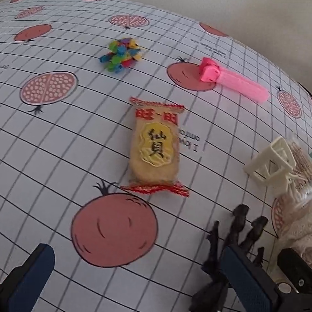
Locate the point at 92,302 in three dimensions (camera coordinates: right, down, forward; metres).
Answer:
(-0.048, 0.114, 0.119)

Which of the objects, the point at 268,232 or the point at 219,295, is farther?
the point at 268,232

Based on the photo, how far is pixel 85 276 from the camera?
0.419 ft

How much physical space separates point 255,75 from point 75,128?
0.308 meters

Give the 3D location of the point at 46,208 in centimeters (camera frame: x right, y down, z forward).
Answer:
(-9.3, 4.2, 14.5)

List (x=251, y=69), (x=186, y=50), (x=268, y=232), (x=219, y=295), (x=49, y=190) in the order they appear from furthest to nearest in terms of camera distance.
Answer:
(x=251, y=69) > (x=186, y=50) > (x=268, y=232) > (x=49, y=190) > (x=219, y=295)

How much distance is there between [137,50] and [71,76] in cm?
8.6

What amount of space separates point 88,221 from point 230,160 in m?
0.155

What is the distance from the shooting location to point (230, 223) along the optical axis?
17.3 centimetres

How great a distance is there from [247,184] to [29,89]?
0.275 meters

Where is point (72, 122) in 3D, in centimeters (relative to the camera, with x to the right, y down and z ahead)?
(-8.3, -3.7, 18.7)

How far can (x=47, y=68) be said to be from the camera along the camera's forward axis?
218 millimetres

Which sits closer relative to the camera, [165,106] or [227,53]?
[165,106]

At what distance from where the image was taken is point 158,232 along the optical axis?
0.514 feet

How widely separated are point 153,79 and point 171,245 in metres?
0.190

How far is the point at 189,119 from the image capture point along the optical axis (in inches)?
8.58

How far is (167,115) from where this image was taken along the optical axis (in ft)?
0.592

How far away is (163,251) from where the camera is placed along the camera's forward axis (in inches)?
5.92

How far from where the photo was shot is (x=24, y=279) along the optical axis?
0.188 ft

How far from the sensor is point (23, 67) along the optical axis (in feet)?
0.706

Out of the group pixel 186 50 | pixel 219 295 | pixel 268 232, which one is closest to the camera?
pixel 219 295

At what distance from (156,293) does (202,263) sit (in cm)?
4.8

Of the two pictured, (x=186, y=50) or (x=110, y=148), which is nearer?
(x=110, y=148)
